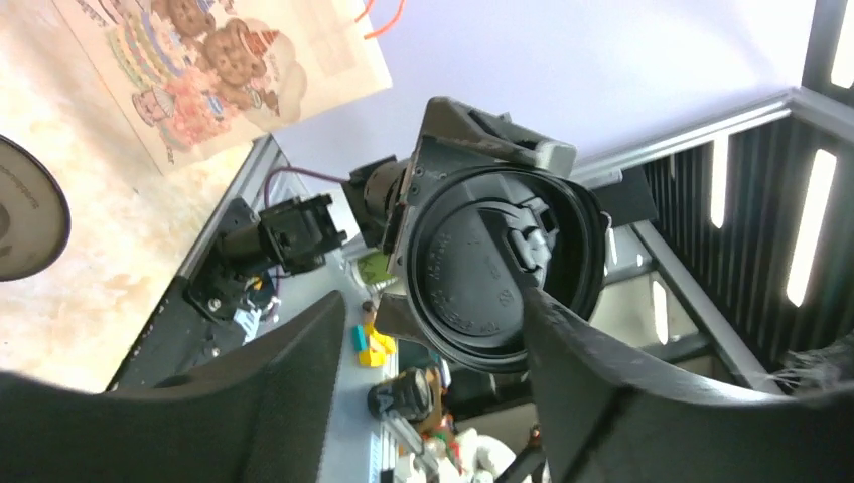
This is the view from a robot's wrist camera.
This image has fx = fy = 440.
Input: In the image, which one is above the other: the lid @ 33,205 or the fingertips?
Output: In the image, the lid @ 33,205 is above the fingertips.
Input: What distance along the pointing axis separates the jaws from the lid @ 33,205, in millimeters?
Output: 102 mm along the approach axis.
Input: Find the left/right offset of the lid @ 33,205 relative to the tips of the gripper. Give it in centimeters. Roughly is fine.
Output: About 24 cm to the left.
